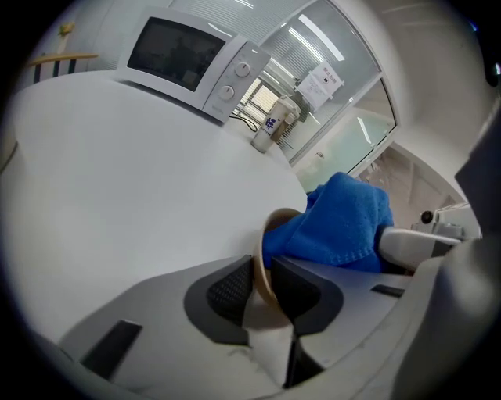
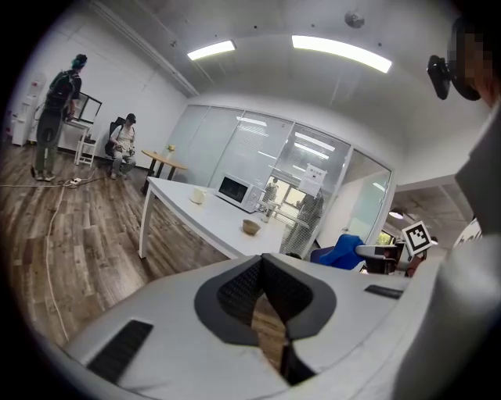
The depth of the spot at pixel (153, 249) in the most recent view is 0.915 m.
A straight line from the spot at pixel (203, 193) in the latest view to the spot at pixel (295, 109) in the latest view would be 2.237 m long.
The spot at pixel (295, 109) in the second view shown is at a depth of 1.861 m.
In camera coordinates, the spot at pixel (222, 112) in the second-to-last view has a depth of 0.294 m.
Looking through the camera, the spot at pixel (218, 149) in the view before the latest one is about 0.228 m away.
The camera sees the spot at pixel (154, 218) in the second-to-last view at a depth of 0.084 m.
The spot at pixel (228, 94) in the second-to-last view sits 0.254 m from the camera.
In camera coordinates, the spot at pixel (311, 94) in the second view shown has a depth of 1.766 m.
